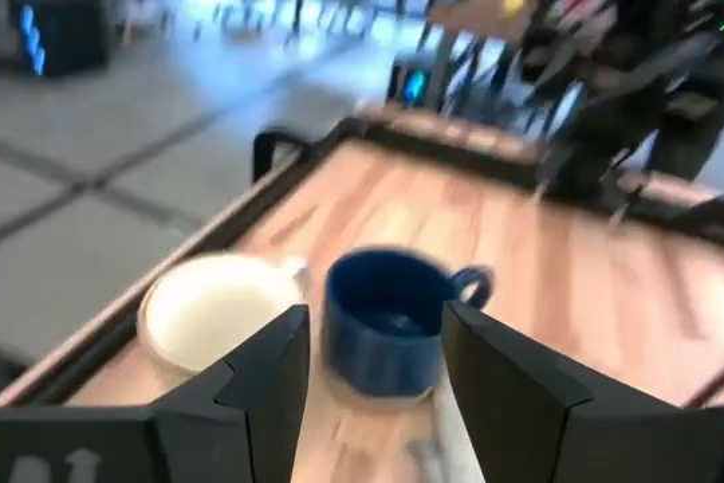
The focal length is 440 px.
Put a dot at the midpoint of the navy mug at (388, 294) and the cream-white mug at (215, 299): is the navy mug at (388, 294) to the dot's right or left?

Right

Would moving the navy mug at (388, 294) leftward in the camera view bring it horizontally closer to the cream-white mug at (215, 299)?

Yes

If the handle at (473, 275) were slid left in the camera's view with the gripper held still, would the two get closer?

Yes

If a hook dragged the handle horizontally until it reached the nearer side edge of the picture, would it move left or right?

Right

